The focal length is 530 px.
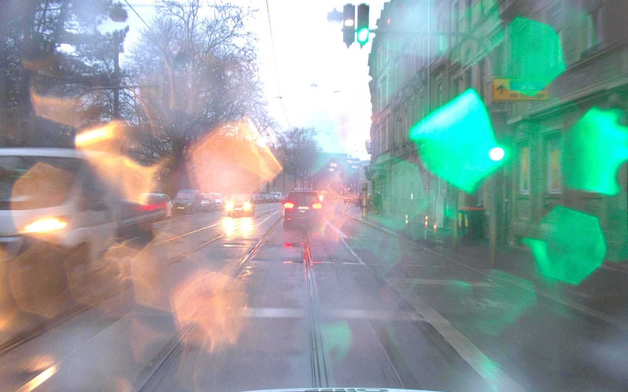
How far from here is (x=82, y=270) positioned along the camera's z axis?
7.70 meters

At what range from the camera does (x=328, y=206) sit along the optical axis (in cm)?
2395

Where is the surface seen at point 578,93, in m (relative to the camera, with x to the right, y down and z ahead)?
(5.81, -2.12, 11.81)

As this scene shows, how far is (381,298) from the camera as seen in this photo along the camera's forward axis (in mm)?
8021

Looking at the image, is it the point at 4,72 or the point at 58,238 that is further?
the point at 4,72

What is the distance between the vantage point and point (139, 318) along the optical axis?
655 cm

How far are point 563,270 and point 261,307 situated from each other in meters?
7.44

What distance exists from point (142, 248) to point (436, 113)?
23.9 ft

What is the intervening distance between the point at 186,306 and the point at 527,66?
13.9 m

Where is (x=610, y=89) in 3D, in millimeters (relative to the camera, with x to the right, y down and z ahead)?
(6312, -2144, 11458)

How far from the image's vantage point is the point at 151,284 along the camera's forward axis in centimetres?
897

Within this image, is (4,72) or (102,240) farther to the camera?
(4,72)

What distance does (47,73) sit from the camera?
3452 cm

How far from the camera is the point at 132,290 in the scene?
8.29 metres

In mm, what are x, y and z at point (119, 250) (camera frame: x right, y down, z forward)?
(-3490, 967, 9256)

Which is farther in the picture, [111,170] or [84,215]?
[111,170]

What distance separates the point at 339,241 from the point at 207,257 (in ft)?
20.8

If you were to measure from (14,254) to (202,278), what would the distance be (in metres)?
3.26

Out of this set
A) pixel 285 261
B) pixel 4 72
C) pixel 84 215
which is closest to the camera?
pixel 84 215

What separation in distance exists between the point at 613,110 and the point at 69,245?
11.2 metres

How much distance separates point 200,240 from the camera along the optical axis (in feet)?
56.5

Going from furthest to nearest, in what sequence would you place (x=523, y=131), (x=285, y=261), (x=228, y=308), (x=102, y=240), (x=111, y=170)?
1. (x=523, y=131)
2. (x=285, y=261)
3. (x=111, y=170)
4. (x=102, y=240)
5. (x=228, y=308)

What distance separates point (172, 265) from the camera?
11.1 meters
